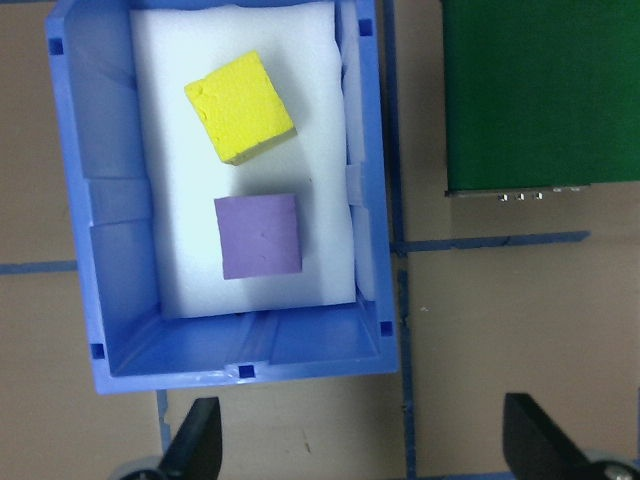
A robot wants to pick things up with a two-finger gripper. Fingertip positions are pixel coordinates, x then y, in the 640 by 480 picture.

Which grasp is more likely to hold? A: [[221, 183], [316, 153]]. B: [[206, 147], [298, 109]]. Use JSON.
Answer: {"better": "B", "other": "slips"}

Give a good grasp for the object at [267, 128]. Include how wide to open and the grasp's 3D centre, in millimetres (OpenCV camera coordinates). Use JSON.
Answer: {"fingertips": [[198, 137], [290, 90]], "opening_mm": 81, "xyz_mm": [-62, -99, 363]}

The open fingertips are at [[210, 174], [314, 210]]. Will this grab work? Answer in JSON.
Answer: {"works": false, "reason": "slips"}

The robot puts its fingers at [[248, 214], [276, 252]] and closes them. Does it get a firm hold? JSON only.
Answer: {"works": false, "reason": "too_narrow"}

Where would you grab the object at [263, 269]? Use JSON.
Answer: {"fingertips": [[213, 237], [312, 228]]}

